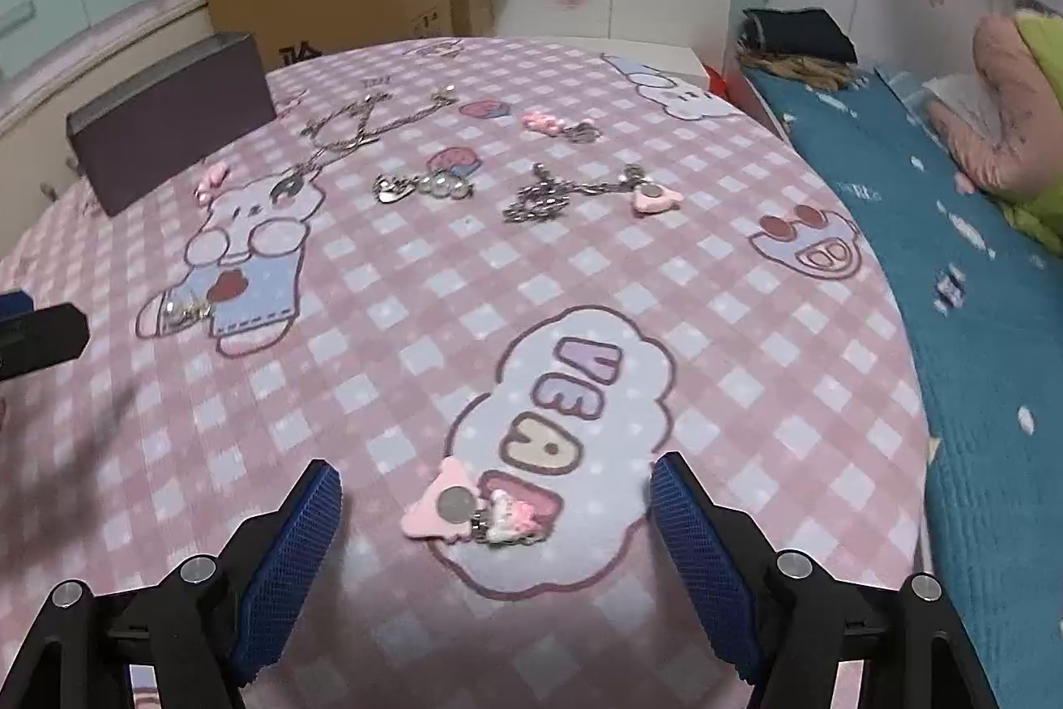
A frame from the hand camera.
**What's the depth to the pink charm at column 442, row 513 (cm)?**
About 12.4 cm from the camera.

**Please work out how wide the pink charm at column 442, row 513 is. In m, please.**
About 0.015 m across.

